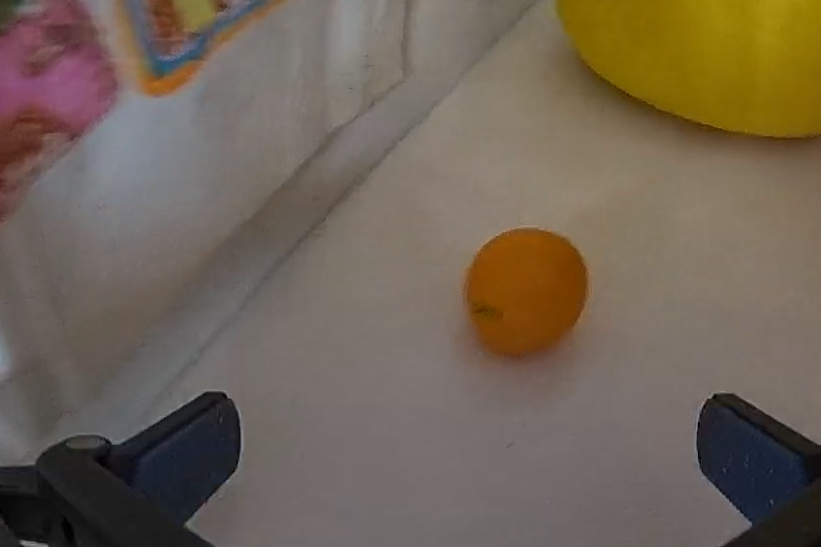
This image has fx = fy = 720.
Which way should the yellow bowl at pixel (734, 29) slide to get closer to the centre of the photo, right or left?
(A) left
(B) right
A
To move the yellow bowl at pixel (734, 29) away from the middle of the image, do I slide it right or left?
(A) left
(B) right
B
